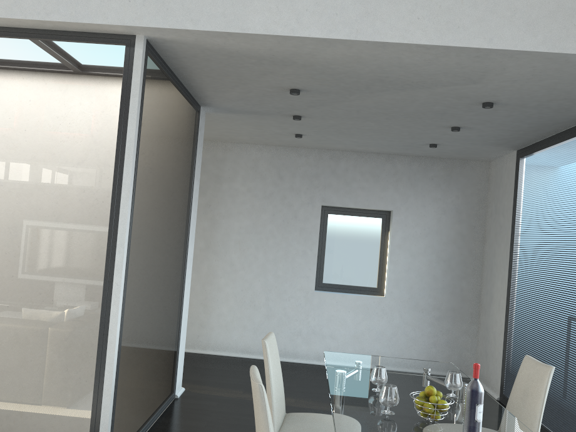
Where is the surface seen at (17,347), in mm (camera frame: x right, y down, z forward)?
(-1636, 792, 3320)

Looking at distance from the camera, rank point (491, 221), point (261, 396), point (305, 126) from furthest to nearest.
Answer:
point (491, 221) > point (305, 126) > point (261, 396)

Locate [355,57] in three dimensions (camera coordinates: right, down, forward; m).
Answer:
(0.42, -0.99, 3.48)

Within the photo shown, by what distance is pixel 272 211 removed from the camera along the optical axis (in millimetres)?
7056

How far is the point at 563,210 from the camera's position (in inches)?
192

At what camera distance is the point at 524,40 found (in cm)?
314

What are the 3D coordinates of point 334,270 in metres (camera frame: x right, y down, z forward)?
(0.60, 0.71, 7.21)

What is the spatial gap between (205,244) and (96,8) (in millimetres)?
4148

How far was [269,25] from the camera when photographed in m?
3.19

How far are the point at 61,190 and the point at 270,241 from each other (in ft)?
12.8

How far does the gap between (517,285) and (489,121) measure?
1.91m

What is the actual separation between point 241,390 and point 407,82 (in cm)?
336

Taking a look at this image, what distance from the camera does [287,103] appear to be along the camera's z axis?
4.79m

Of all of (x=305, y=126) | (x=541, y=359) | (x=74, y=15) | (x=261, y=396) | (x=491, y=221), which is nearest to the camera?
(x=261, y=396)

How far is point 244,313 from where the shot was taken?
23.0 ft

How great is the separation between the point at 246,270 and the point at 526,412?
434cm

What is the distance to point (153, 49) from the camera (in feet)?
11.7

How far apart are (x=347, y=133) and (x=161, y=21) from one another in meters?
3.03

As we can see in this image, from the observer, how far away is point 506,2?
3.15 m

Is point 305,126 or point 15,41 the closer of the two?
point 15,41

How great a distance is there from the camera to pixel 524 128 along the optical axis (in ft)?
16.4

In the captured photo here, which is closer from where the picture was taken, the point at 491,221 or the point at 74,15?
the point at 74,15

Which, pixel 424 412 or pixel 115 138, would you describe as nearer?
pixel 424 412
